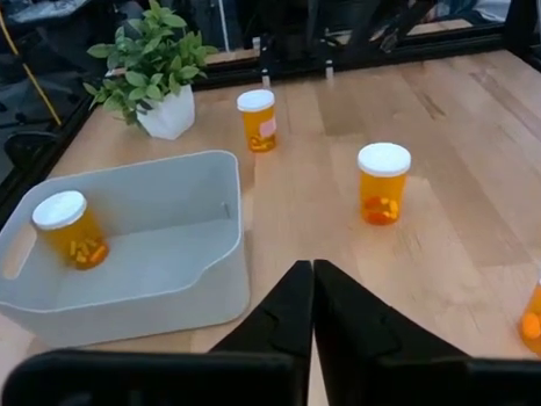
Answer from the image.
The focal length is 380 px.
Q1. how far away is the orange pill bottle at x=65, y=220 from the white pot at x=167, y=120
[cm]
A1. I get 22.0 centimetres.

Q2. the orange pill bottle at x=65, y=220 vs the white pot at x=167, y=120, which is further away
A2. The farther one is the white pot.

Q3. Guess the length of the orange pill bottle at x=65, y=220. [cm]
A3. It comes to about 7.5 centimetres.

